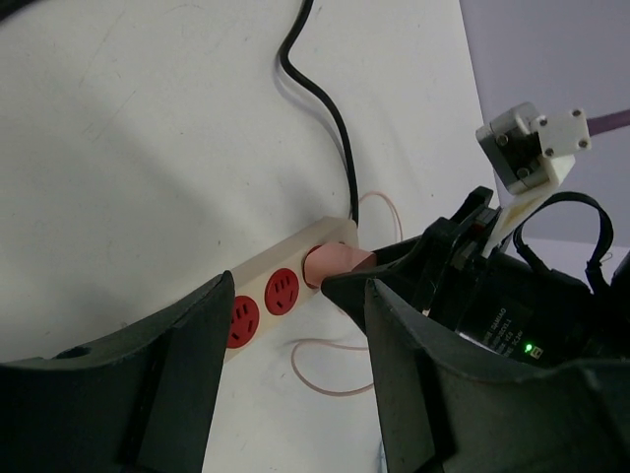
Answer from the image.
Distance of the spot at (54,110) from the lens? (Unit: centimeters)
Approx. 19.1 centimeters.
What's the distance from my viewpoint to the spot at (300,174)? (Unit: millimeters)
Approx. 341 millimeters.
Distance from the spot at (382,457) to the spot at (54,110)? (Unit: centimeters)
Approx. 56.8 centimeters.
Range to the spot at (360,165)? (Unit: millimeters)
Approx. 415 millimeters.
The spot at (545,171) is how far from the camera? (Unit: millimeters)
Approx. 185 millimeters.
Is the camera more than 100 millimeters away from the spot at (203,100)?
Yep.
